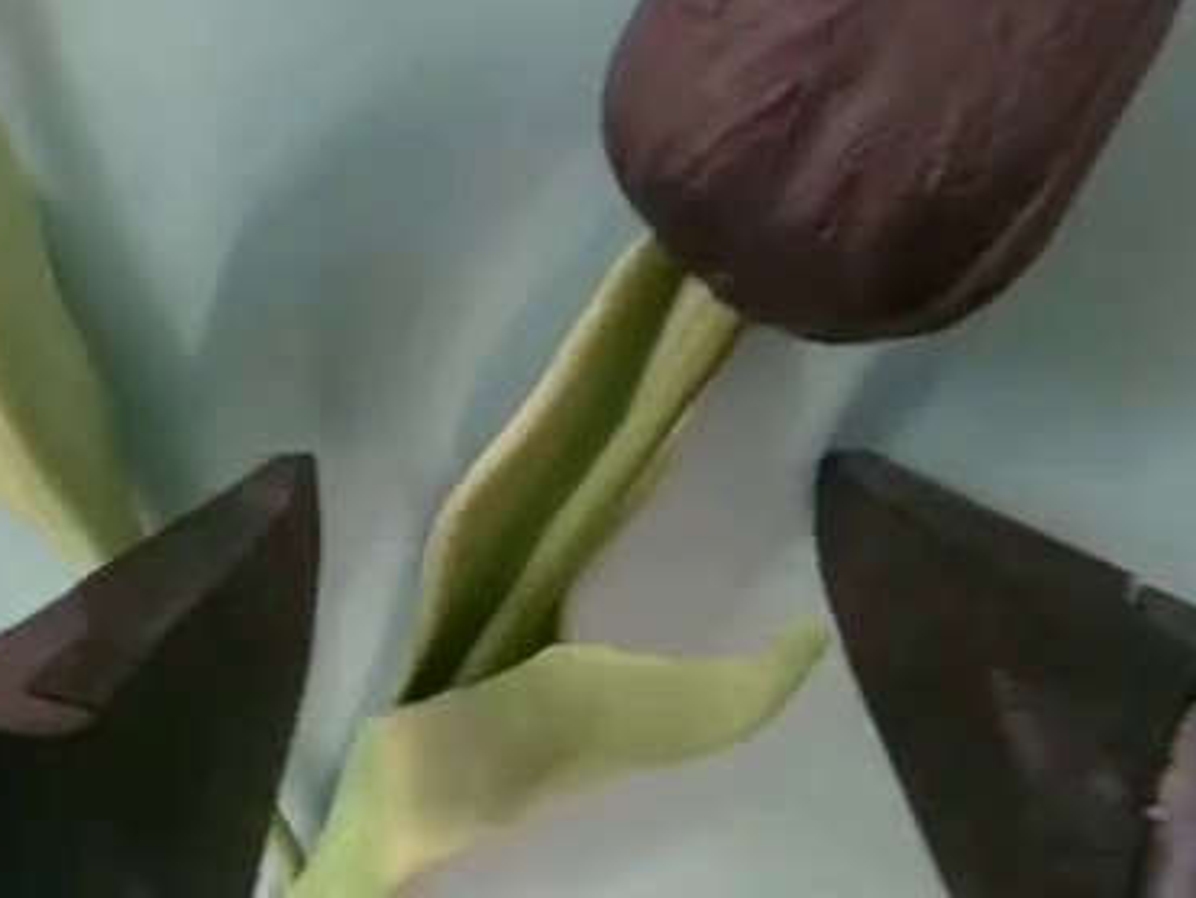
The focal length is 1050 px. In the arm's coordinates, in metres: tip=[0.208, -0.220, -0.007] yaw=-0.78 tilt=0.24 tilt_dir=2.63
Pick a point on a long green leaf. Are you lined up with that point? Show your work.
Long green leaf: at (593, 715)
Where the gripper would land: (595, 493)
Error right in the picture ≈ 0.003 m
Error up in the picture ≈ -0.016 m
Picture right, in the arm's axes = (cos(yaw), sin(yaw)) = (cos(-0.78), sin(-0.78)) = (0.711, -0.703)
Picture up, in the arm's axes = (-sin(yaw), cos(yaw)) = (0.703, 0.711)
Move = error right × picture right + error up × picture up = 0.003 × (0.711, -0.703) + (-0.016) × (0.703, 0.711) = (-0.009, -0.013) m
New position = tip + move = (0.208, -0.220) + (-0.009, -0.013) = (0.199, -0.233) m
Length of the move = √((-0.009)² + (-0.013)²) = 0.016 m
Lined up (within 0.02 m)? 0.016 < 0.02, so yes
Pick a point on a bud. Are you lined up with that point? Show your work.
Bud: at (903, 20)
Where the gripper would land: (595, 493)
Error right in the picture ≈ 0.020 m
Error up in the picture ≈ 0.052 m
Picture right, in the arm's axes = (cos(yaw), sin(yaw)) = (cos(-0.78), sin(-0.78)) = (0.711, -0.703)
Picture up, in the arm's axes = (-sin(yaw), cos(yaw)) = (0.703, 0.711)
Move = error right × picture right + error up × picture up = 0.020 × (0.711, -0.703) + 0.052 × (0.703, 0.711) = (0.051, 0.023) m
New position = tip + move = (0.208, -0.220) + (0.051, 0.023) = (0.259, -0.197) m
Length of the move = √(0.051² + 0.023²) = 0.056 m
Lined up (within 0.02 m)? 0.056 ≥ 0.02, so no
